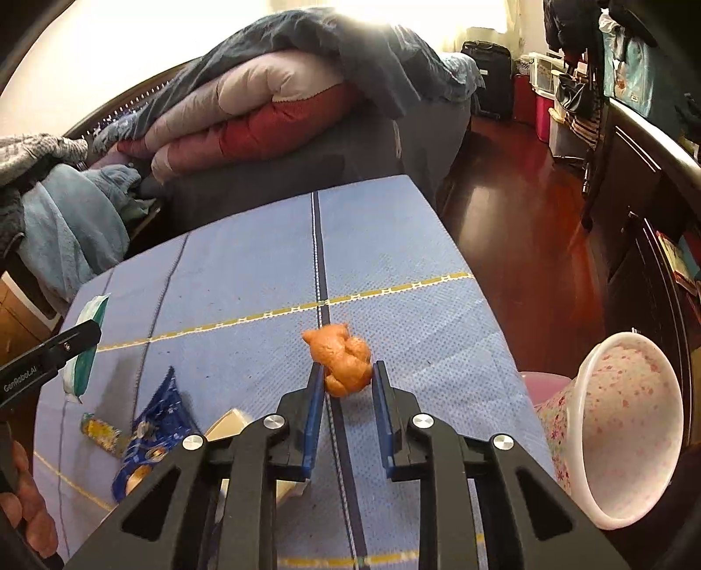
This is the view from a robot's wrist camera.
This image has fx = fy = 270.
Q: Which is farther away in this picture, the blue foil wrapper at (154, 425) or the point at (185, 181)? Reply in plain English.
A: That's the point at (185, 181).
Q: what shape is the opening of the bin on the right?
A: it's round, though it looks oval from this angle.
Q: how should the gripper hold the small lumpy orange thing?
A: close the jaws gently around its middle so it doesn't get squashed or slip out.
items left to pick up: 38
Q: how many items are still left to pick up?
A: 38 items
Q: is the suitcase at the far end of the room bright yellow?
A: no, the suitcase back there is black.
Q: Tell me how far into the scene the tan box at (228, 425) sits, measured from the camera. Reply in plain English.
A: It's about 4.6in away.
